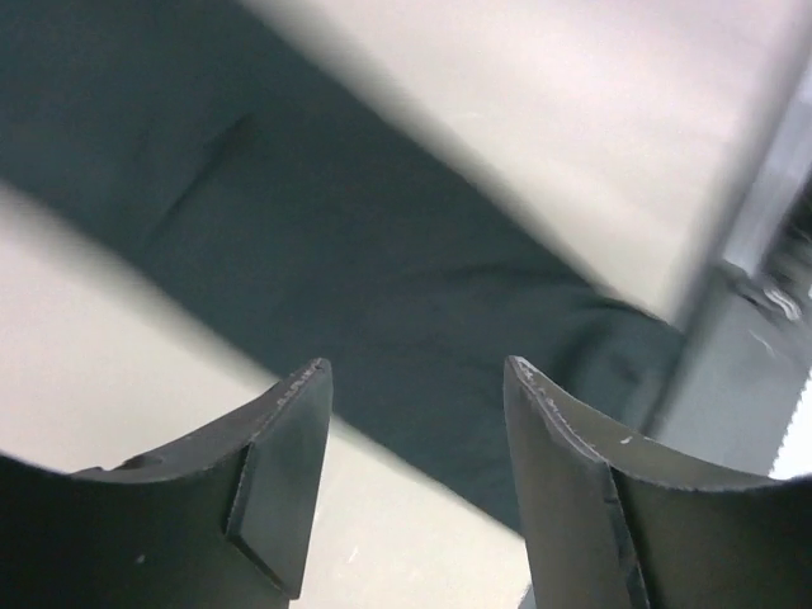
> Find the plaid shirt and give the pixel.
I don't see the plaid shirt anywhere in the frame.
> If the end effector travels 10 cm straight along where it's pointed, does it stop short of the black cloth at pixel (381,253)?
Yes.
